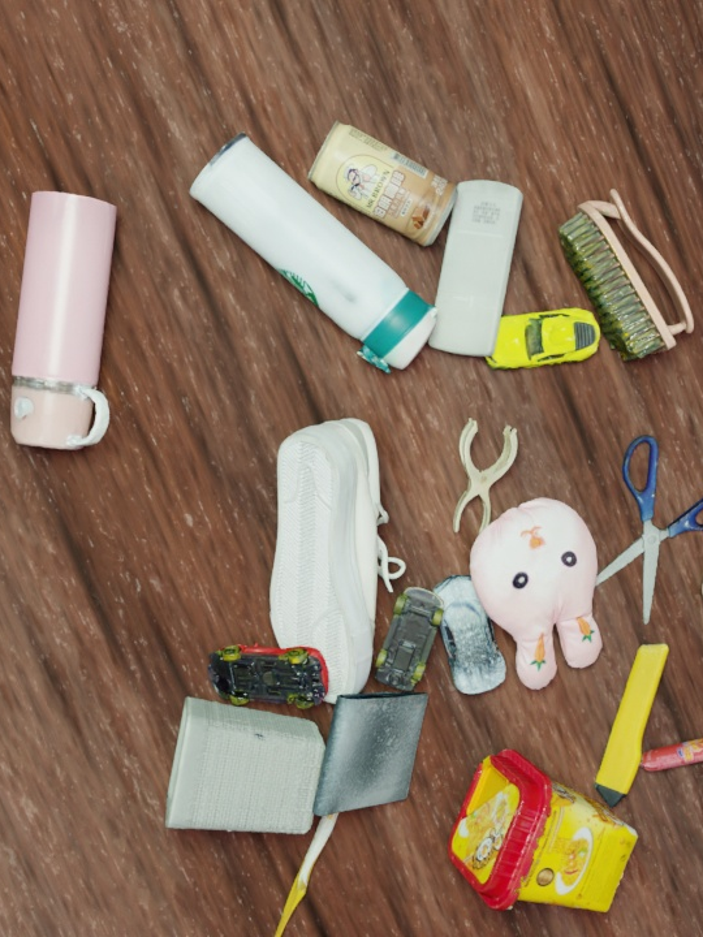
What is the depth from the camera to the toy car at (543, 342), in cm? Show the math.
Edges: (487, 357), (599, 343)
Physical span across the view ≈ 9.9 cm
Span in pixels = √((599 - 487)² + (357 - 343)²) = 113 px
Focal length ≈ 1190 px
Distance = focal length × physical span / span in pixels = 1190 × 9.9 / 113 = 104.3 cm
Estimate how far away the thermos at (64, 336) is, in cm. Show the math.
Edges: (67, 192), (59, 450)
Physical span across the view ≈ 20.4 cm
Span in pixels = √((67 - 59)² + (450 - 192)²) = 258 px
Distance = focal length × physical span / span in pixels = 1190 × 20.4 / 258 = 94.1 cm
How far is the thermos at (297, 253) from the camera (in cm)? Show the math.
Edges: (211, 157), (418, 351)
Physical span across the view ≈ 23.4 cm
Span in pixels = √((418 - 211)² + (351 - 157)²) = 284 px
Distance = focal length × physical span / span in pixels = 1190 × 23.4 / 284 = 98.0 cm
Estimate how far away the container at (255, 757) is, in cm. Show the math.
Edges: (172, 761), (318, 784)
Physical span across the view ≈ 12.0 cm
Span in pixels = √((318 - 172)² + (784 - 761)²) = 148 px
Distance = focal length × physical span / span in pixels = 1190 × 12.0 / 148 = 96.5 cm
